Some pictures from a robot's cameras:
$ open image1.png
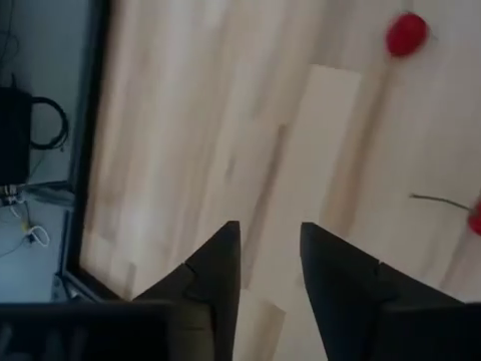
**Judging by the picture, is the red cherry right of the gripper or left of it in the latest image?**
Right

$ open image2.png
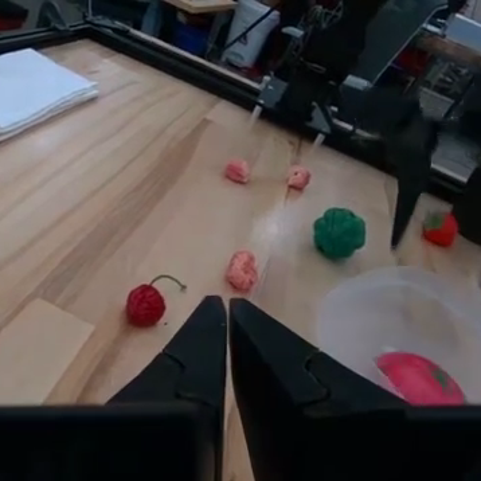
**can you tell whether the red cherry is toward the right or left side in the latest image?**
Left

